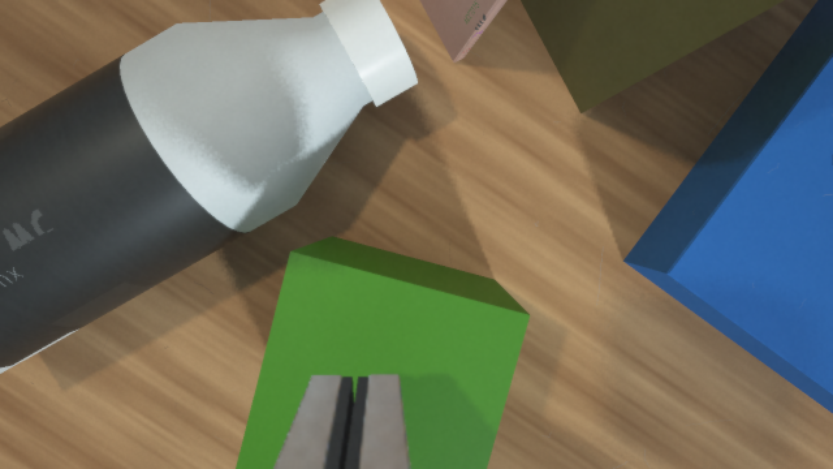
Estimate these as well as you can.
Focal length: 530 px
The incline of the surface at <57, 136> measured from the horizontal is 20 deg.
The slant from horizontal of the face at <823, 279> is 0 deg.
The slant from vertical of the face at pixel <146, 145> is 85 deg.
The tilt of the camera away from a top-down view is 3 deg.
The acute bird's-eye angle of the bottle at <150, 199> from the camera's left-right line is 29 deg.
